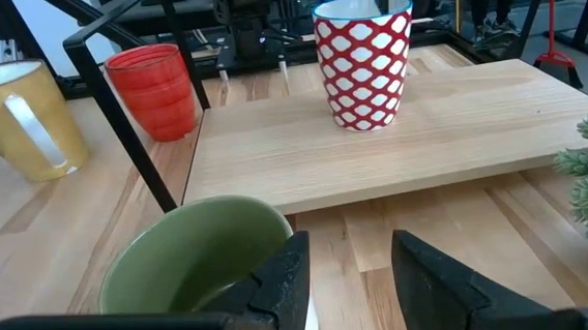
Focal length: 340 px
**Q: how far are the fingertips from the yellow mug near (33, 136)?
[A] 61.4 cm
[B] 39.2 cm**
B

